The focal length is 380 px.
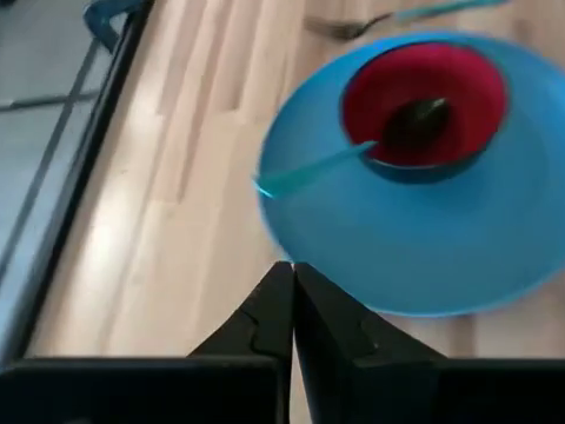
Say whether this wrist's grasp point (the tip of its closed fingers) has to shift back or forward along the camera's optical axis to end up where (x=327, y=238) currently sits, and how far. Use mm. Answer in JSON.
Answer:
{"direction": "forward", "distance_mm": 208}

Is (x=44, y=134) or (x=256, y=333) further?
(x=44, y=134)

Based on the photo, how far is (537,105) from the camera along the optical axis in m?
0.312

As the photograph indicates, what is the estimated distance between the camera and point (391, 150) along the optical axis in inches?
12.50

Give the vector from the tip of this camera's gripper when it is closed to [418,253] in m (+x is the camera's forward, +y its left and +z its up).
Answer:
(0.183, -0.098, -0.011)

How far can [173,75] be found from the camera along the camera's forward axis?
1.533ft

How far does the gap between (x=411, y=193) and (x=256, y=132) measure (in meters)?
0.166

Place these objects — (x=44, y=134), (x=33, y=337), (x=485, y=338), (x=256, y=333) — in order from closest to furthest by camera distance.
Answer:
(x=256, y=333) → (x=485, y=338) → (x=33, y=337) → (x=44, y=134)

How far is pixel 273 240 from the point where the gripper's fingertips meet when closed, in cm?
20.7

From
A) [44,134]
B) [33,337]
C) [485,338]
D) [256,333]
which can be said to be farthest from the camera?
[44,134]

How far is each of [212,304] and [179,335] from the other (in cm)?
3.9

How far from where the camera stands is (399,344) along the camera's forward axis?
63 millimetres

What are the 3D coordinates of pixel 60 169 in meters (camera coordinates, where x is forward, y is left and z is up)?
(1.841, 1.109, 0.215)

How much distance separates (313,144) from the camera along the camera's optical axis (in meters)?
0.361

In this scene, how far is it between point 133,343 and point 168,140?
21.7cm

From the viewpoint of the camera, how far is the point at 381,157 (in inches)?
12.37

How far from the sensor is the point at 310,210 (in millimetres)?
334

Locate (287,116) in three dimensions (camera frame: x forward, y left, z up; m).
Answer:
(0.374, -0.005, 0.094)

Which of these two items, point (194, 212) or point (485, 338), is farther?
point (194, 212)

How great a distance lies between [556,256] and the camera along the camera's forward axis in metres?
0.260

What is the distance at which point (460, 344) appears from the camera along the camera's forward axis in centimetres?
26.1

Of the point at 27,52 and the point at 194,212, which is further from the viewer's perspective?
the point at 27,52

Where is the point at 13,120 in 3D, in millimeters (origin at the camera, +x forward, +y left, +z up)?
(2125, 1566, 532)

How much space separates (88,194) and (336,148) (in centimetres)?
28.4

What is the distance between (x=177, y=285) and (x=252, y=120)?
18.3cm

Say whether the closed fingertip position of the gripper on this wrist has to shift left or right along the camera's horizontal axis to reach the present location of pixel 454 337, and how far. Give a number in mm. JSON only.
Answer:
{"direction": "right", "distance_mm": 113}

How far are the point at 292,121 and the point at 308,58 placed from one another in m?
0.088
